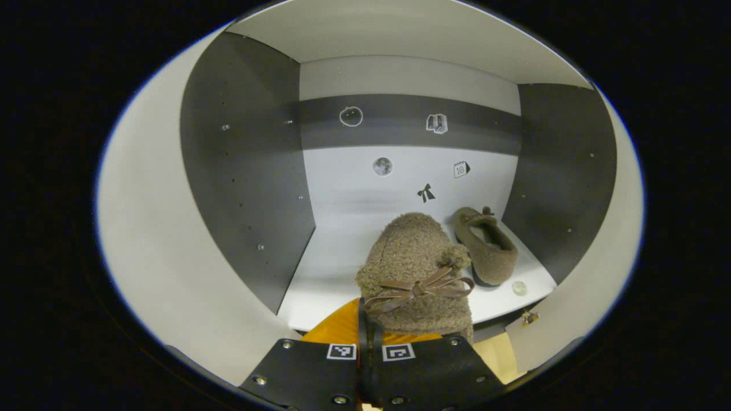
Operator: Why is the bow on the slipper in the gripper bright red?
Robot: It isn't red; the bow is brown.
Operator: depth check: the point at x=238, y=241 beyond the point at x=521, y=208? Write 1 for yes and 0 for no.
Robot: 0
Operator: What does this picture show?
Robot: A wide, round fisheye view from a gripper holding a fuzzy brown slipper with a bow, in front of a white and dark grey compartment where a similar slipper sits on the right.
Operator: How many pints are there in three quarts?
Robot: Six pints.
